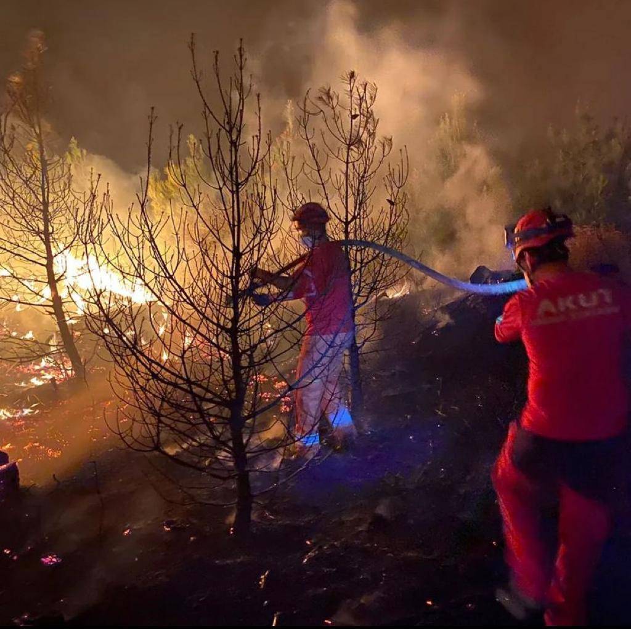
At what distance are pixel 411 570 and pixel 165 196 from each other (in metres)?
32.6

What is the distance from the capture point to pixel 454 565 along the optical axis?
3.52 meters

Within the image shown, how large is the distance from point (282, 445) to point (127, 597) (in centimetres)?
171

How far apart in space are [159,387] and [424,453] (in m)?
3.34

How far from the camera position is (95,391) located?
10477 mm

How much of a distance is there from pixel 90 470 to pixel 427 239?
22088 mm

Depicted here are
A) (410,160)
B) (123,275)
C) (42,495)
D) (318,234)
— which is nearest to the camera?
(123,275)

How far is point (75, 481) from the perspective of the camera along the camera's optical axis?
5.96 meters

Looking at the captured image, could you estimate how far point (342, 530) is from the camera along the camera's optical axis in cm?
416

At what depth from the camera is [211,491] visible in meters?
5.12

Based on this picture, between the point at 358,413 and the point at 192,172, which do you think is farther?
the point at 192,172

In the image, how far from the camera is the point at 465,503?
4.33 metres

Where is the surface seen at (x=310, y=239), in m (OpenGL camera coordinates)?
(-0.06, 0.79, -4.79)

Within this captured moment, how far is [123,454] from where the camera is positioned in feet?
21.3

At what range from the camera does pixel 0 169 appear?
9.20 meters

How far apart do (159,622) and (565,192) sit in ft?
86.4

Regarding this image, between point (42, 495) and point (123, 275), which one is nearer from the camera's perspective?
point (123, 275)

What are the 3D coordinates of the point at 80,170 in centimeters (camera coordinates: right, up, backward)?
(-1584, 974, -3052)

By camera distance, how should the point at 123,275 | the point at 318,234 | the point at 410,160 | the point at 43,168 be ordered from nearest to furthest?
1. the point at 123,275
2. the point at 318,234
3. the point at 43,168
4. the point at 410,160

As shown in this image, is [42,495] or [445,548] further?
[42,495]

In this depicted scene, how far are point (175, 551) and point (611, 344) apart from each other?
386cm

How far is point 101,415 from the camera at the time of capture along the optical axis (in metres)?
8.79

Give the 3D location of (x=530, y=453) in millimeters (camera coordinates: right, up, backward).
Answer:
(1210, -783, -2553)
